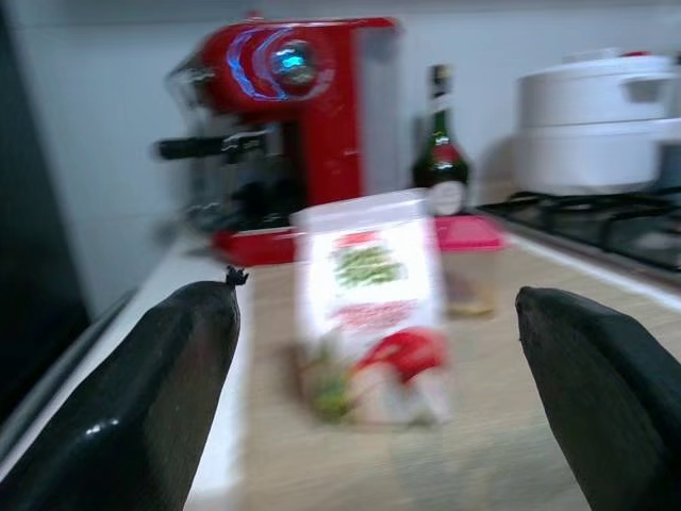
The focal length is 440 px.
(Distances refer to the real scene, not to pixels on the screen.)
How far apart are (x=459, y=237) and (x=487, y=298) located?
0.170ft

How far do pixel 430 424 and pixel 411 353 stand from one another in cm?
4.0

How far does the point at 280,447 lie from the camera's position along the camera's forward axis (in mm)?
214

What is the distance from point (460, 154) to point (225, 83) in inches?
14.47

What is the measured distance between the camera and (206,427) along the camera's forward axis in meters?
0.083

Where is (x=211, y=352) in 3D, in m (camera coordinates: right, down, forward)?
(-0.025, 0.019, 0.083)

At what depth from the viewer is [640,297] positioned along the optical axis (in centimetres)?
36.2

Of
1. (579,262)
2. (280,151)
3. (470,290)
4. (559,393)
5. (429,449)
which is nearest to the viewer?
(559,393)

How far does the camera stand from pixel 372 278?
21.6cm

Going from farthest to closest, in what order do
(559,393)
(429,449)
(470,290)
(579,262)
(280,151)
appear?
(280,151)
(579,262)
(470,290)
(429,449)
(559,393)

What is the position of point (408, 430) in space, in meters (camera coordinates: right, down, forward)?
(0.032, 0.087, 0.217)

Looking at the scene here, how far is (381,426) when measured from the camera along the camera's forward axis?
0.221 m

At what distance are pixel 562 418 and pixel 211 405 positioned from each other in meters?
0.068

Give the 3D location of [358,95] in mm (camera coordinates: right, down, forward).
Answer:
(16, -187, 504)

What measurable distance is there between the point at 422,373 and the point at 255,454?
9.2 centimetres

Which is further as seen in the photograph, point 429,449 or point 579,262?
point 579,262

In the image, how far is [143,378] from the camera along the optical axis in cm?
6.2

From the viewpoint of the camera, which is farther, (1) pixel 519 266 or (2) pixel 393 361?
(1) pixel 519 266

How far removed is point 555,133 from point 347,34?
12.33 inches

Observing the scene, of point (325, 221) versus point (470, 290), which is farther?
point (470, 290)

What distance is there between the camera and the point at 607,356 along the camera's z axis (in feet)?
0.225

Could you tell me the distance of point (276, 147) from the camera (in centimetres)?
56.4

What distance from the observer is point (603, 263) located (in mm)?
448
